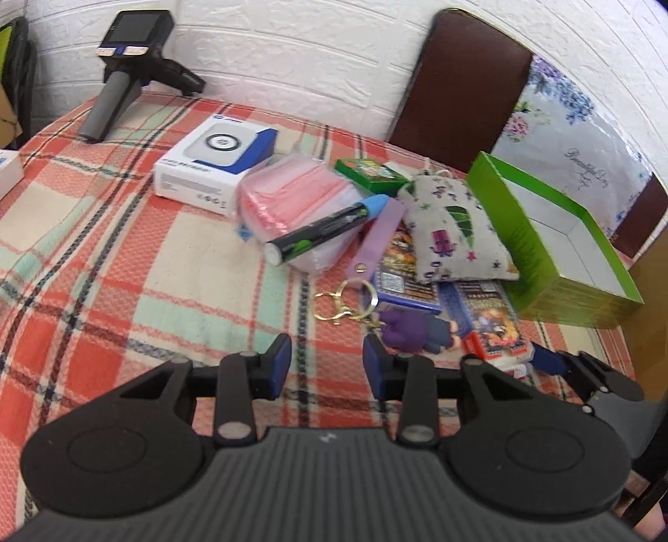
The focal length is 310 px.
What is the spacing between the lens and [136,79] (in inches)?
11.16

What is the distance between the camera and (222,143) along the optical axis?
0.247 metres

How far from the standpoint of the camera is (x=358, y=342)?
200mm

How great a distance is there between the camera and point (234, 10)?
0.311 meters

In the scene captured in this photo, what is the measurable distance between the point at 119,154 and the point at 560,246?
619mm

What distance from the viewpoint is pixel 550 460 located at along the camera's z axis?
4.1cm

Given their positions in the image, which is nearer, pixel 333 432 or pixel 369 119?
pixel 333 432

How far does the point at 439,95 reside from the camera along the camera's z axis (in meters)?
0.387

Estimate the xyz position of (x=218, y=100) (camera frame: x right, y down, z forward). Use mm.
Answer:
(-167, -262, 415)

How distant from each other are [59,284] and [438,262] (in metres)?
0.273

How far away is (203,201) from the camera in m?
0.227

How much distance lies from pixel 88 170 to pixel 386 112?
1.343 feet

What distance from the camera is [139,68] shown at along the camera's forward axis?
0.265 meters

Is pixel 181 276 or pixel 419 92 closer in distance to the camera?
pixel 181 276

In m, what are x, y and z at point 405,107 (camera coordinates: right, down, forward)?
(0.118, -0.240, 0.409)

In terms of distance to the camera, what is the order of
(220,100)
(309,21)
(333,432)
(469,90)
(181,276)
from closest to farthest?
(333,432) < (181,276) < (309,21) < (469,90) < (220,100)

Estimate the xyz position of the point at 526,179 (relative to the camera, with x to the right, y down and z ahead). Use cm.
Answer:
(28.6, -12.6, 36.4)

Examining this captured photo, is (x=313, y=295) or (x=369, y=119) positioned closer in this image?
(x=313, y=295)

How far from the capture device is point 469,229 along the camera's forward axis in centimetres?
23.9

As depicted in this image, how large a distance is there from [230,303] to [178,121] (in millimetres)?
268

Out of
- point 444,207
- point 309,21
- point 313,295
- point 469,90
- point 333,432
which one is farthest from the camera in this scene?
point 469,90

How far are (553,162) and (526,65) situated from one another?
19.2cm

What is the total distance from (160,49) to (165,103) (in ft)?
0.307
